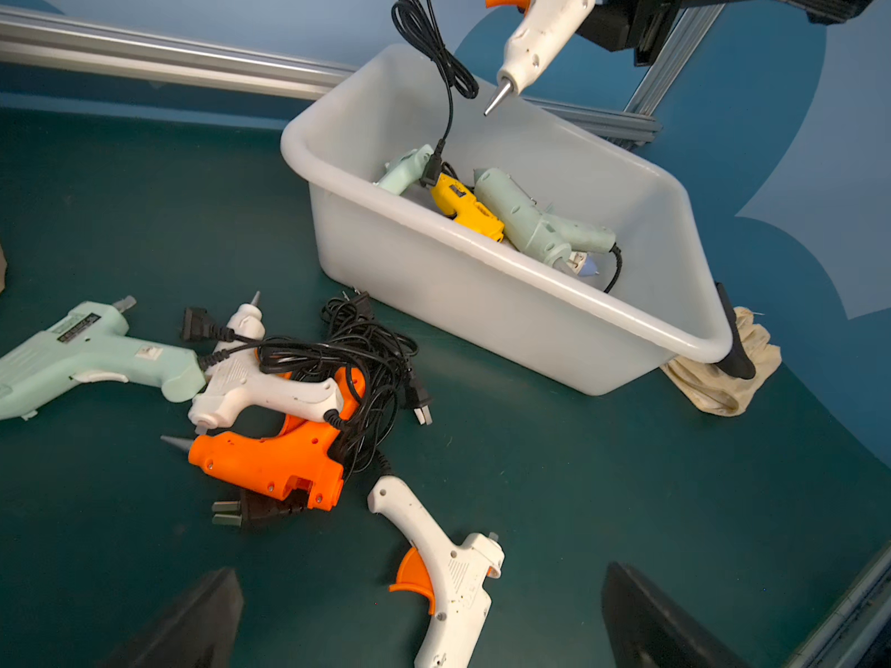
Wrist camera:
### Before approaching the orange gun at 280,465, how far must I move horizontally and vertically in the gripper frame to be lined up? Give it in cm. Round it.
left by 9, down by 8

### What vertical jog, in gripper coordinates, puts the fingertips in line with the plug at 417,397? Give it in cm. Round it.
down by 7

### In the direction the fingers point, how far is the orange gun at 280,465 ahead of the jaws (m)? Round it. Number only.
0.12

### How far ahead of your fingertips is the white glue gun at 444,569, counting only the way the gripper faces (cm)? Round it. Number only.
10

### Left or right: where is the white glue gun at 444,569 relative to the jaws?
right

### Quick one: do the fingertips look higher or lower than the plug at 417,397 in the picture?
lower

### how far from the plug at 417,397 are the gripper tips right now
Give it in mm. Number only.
208

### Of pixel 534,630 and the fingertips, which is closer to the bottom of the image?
pixel 534,630

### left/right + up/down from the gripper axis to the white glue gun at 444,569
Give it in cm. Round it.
right by 1, down by 14

